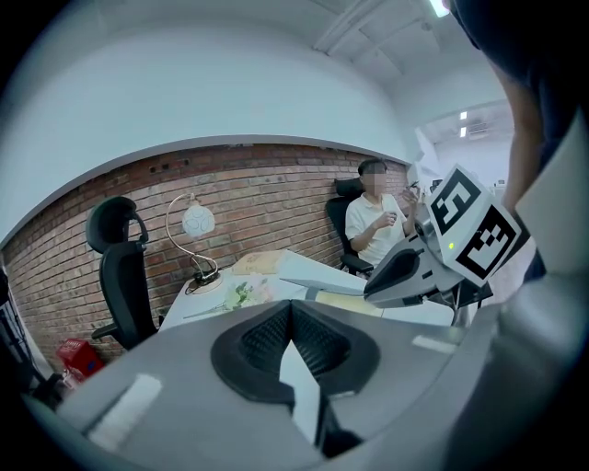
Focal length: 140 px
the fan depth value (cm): not found
measured depth of pixel (186, 137) (cm): 48
distance from pixel (298, 221) to pixel (296, 189) (cm): 22
can see the globe lamp: yes
